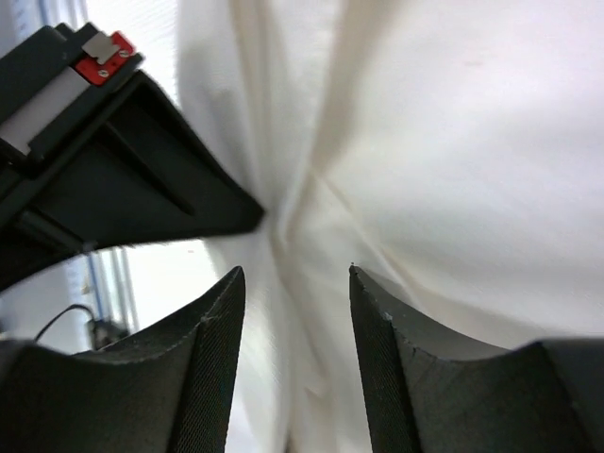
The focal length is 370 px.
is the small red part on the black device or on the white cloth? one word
device

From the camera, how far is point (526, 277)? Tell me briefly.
Somewhere near 11.7 cm.

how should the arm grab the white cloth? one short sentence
Pinch a raised fold gently and lift slowly so it doesn't slip or bunch up.

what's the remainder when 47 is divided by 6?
5

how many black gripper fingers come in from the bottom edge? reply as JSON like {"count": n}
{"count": 2}

